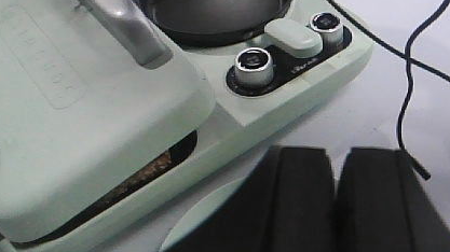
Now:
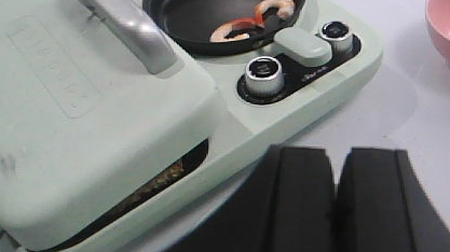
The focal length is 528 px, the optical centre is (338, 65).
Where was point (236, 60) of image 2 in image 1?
[226, 52]
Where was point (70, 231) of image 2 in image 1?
[56, 222]
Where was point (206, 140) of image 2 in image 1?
[195, 131]
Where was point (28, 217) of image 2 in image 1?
[13, 208]
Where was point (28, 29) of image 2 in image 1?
[14, 18]
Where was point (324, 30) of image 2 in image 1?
[314, 22]
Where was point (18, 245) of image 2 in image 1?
[2, 236]
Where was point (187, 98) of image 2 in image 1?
[175, 89]
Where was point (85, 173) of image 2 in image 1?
[72, 164]
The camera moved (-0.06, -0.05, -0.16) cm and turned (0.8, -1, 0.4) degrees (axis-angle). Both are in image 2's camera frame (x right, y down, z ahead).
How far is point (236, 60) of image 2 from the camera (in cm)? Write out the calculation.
In image 1: (226, 52)
Lens distortion: small
Without the rotation = (226, 52) rotated by (-0.8, 1, -0.4) degrees = (236, 60)
Shift in x = 236 - 236 = 0 px, too small to triangulate
Depth by eye: about 50.1 cm
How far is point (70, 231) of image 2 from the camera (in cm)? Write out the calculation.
In image 1: (56, 222)
Lens distortion: small
Without the rotation = (56, 222) rotated by (-0.8, 1, -0.4) degrees = (68, 231)
Shift in x = 68 - 70 = -2 px, too small to triangulate
Depth by eye: about 34.8 cm
